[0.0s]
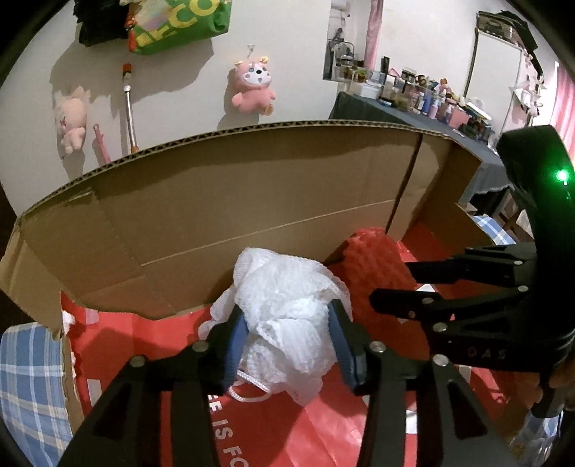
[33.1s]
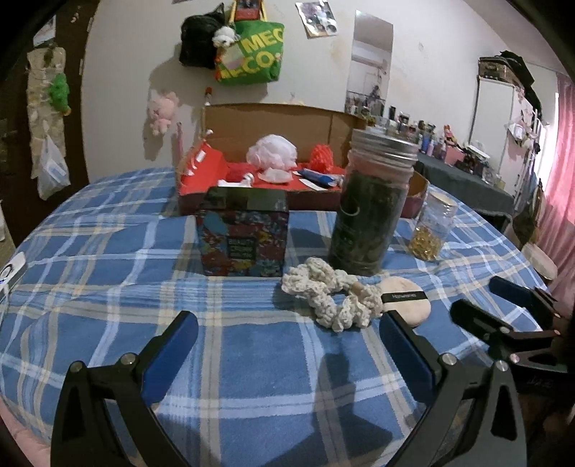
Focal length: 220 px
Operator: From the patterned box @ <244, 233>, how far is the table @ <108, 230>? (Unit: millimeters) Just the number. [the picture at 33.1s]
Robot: 209
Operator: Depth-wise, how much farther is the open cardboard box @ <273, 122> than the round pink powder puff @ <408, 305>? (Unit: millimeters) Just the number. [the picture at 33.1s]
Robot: 263
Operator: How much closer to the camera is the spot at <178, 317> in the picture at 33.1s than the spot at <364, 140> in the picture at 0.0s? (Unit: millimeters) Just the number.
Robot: 23
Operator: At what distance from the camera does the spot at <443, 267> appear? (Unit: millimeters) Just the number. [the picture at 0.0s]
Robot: 149
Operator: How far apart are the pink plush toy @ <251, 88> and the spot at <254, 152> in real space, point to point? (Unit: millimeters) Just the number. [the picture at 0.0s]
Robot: 790
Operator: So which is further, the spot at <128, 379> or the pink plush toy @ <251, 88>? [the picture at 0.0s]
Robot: pink plush toy @ <251, 88>
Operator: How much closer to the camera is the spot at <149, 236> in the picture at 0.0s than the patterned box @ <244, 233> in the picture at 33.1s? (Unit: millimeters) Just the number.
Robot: 54
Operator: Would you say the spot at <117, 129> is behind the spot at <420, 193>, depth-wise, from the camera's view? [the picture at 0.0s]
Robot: yes
